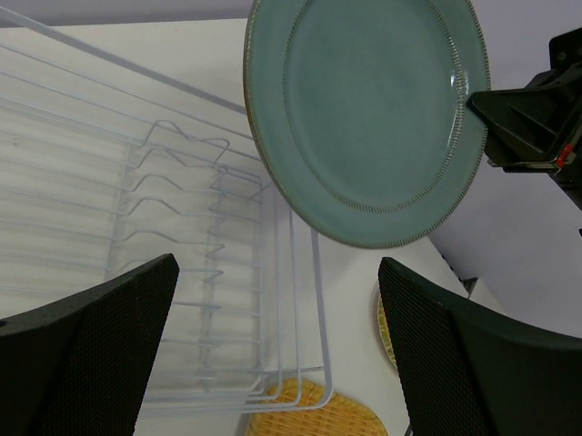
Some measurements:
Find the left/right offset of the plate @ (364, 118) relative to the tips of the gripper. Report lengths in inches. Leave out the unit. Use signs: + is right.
2.3
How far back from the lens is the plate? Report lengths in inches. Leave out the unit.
10.2
